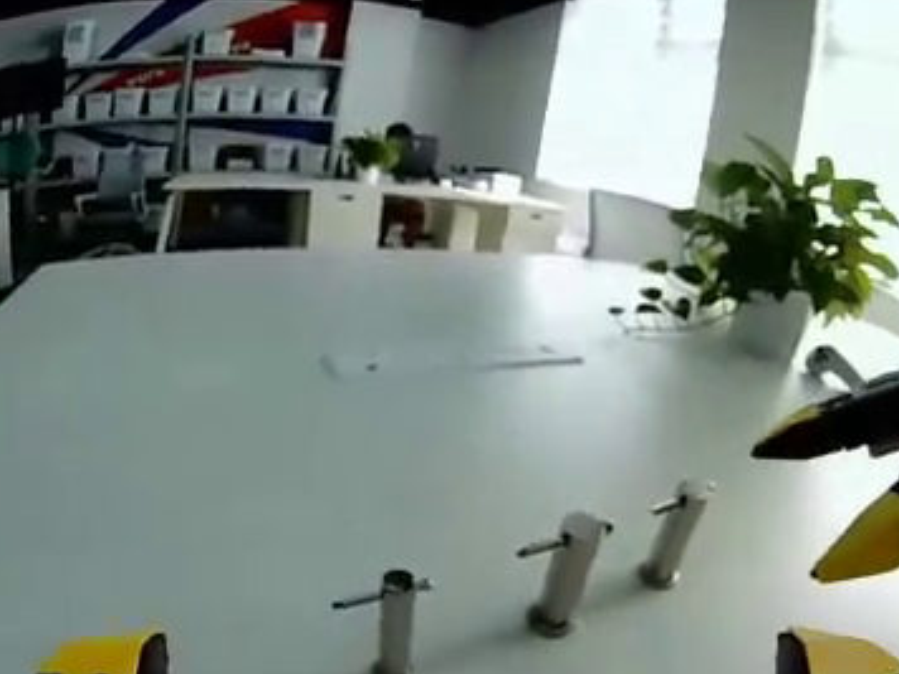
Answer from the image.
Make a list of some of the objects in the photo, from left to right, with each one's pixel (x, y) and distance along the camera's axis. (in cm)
1. white storage bin: [127, 102]; 356.0 cm
2. white storage bin: [205, 99]; 387.4 cm
3. white storage bin: [273, 99]; 414.0 cm
4. white storage bin: [276, 155]; 436.6 cm
5. white storage bin: [309, 39]; 408.1 cm
6. white desk: [332, 213]; 265.9 cm
7. green potted plant: [372, 155]; 300.4 cm
8. metal cylinder with pin: [577, 543]; 22.6 cm
9. green potted plant: [779, 248]; 69.7 cm

